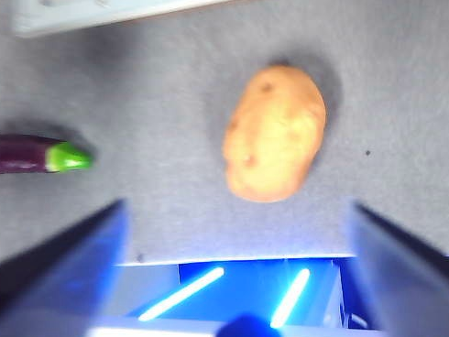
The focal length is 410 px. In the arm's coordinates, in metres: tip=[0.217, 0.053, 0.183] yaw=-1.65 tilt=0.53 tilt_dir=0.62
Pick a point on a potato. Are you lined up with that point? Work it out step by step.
Potato: pixel (274, 133)
Spot straight below the gripper: (326, 172)
Error right in the picture ≈ -0.023 m
Error up in the picture ≈ 0.027 m
Picture right, in the arm's axes = (cos(yaw), sin(yaw)) = (cos(-1.65), sin(-1.65)) = (-0.079, -0.997)
Picture up, in the arm's axes = (-sin(yaw), cos(yaw)) = (0.997, -0.079)
Move = error right × picture right + error up × picture up = -0.023 × (-0.079, -0.997) + 0.027 × (0.997, -0.079) = (0.029, 0.021) m
Target = tip + move = (0.217, 0.053) + (0.029, 0.021) = (0.246, 0.074) m
Length of the move = √(0.029² + 0.021²) = 0.036 m
Lined up (within 0.02 m)? 0.036 ≥ 0.02, so no
